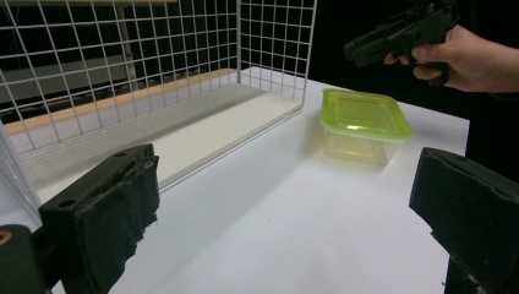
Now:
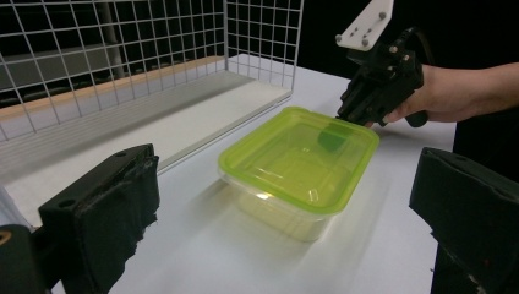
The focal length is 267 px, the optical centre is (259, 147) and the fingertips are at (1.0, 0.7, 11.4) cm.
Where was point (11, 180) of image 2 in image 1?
[39, 188]
